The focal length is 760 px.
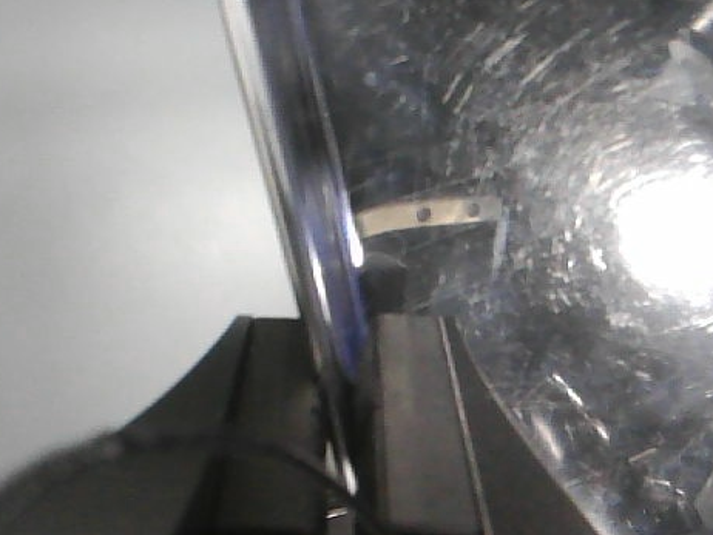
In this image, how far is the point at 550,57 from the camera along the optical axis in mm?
162

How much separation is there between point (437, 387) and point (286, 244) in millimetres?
41

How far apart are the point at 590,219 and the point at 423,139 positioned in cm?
4.0

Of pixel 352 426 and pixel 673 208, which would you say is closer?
pixel 352 426

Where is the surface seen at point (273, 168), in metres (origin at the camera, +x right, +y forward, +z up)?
(-0.014, 0.131, 0.017)

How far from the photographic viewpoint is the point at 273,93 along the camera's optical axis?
0.136m

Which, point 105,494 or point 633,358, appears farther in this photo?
point 633,358

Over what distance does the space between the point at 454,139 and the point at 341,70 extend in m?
0.028

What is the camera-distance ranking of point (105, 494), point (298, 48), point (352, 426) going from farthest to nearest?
point (298, 48)
point (352, 426)
point (105, 494)

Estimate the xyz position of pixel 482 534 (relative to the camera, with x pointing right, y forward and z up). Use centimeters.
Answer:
(1.2, 7.5, -2.5)

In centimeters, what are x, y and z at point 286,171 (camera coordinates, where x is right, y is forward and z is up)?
(-1.2, 13.3, 1.7)

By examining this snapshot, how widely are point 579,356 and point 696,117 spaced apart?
0.188 feet

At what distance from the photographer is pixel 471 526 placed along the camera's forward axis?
77 millimetres

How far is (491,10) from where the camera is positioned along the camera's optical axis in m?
0.160

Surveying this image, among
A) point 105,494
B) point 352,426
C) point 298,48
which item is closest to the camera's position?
point 105,494

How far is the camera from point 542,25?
0.529 ft

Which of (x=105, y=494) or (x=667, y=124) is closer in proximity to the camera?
(x=105, y=494)

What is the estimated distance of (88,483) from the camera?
7.2 centimetres

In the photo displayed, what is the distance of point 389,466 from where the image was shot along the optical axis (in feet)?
0.283

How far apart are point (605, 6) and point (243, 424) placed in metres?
0.122

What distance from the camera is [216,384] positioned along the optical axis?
0.099 m

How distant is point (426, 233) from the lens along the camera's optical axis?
0.162m

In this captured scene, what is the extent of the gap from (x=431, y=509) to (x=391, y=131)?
0.095m
